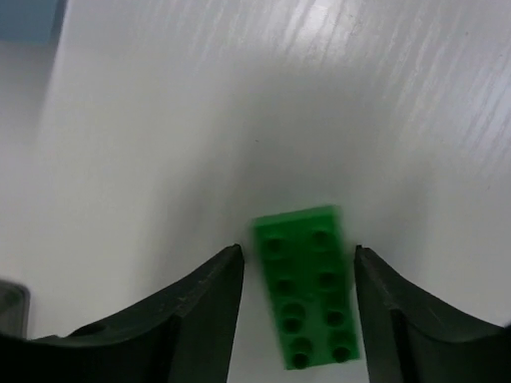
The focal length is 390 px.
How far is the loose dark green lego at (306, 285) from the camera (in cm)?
15.3
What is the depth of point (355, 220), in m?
0.147
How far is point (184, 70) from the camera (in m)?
0.131
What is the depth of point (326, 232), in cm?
13.8
